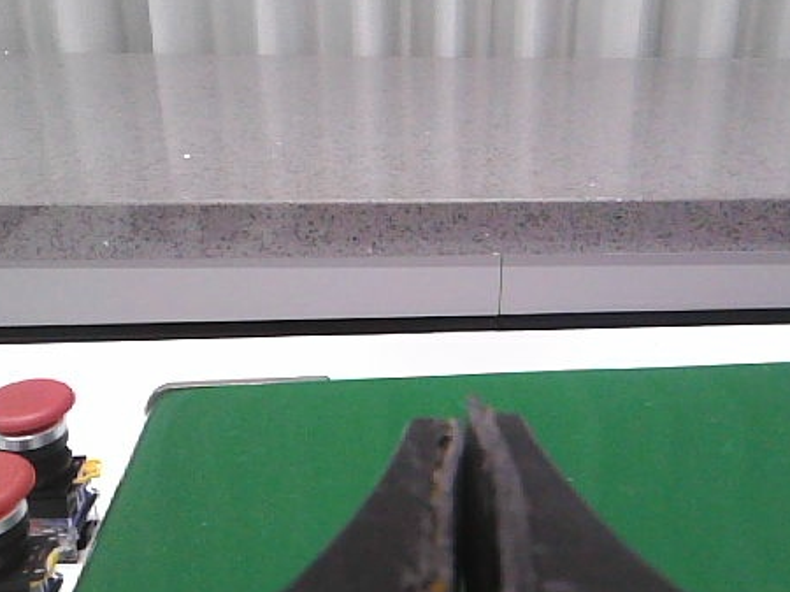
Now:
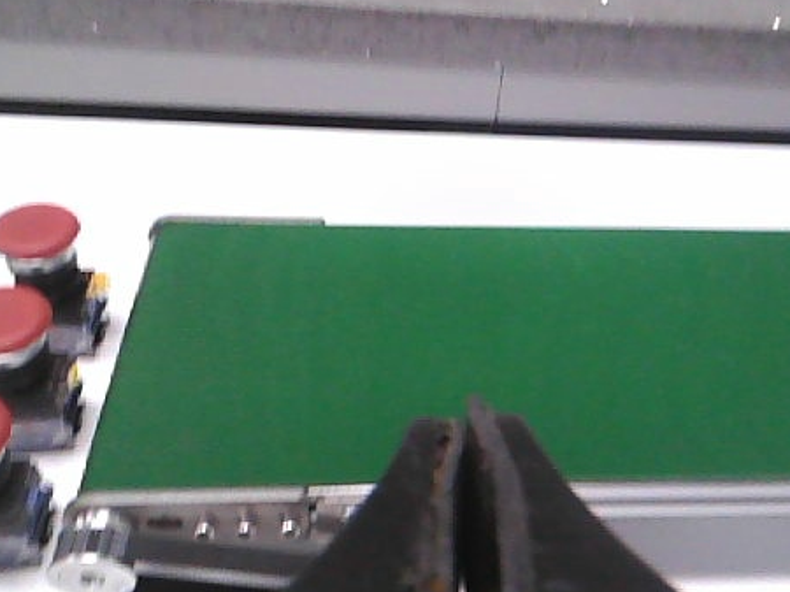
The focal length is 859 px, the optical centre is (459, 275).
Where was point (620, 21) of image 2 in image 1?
[609, 199]
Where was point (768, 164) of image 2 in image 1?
[778, 333]
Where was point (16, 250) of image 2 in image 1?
[4, 425]
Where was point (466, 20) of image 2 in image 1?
[462, 210]
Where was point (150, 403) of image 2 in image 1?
[134, 560]
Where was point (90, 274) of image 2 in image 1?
[81, 460]
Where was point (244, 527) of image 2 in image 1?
out of view
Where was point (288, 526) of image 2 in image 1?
out of view
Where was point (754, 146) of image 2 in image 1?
[760, 319]
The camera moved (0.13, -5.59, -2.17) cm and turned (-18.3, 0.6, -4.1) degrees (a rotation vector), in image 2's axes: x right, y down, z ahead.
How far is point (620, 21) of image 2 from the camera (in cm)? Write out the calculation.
Same point in image 1: (609, 199)
Lens distortion: small
Without the rotation = (609, 199) rotated by (18.3, -0.6, 4.1) degrees = (628, -83)
Disparity in y = -83 - 21 = -104 px
Pixels from centre = -83 - 275 = -358 px
Depth = (focal length · move down - pixels from centre · move ahead) / disparity = (859 · (-5.59) - (-358) · (-2.17)) / (-104) = (-4801.81 - 776.86) / (-104) = -5578.67 / (-104) = 53.6 cm
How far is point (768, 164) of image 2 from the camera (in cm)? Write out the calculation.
Same point in image 1: (778, 333)
Lens distortion: small
Without the rotation = (778, 333) rotated by (18.3, -0.6, 4.1) degrees = (781, 78)
Disparity in y = 78 - 164 = -86 px
Pixels from centre = 78 - 275 = -197 px
Depth = (focal length · move down - pixels from centre · move ahead) / disparity = (859 · (-5.59) - (-197) · (-2.17)) / (-86) = (-4801.81 - 427.49) / (-86) = -5229.3 / (-86) = 60.8 cm
